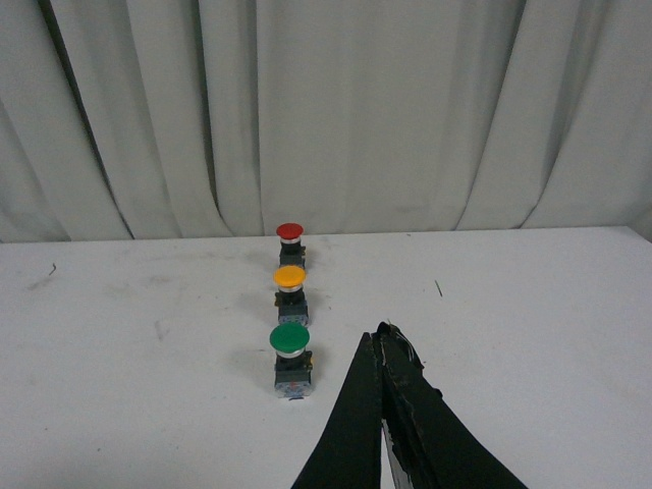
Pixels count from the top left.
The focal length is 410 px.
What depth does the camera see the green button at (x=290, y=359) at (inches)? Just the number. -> 15.4
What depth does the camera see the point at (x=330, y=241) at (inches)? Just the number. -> 27.2
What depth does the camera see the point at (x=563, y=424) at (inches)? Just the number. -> 15.4
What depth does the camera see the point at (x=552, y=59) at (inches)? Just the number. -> 21.0
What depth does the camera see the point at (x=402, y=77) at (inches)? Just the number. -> 21.6
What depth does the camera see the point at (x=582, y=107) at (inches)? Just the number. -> 22.2
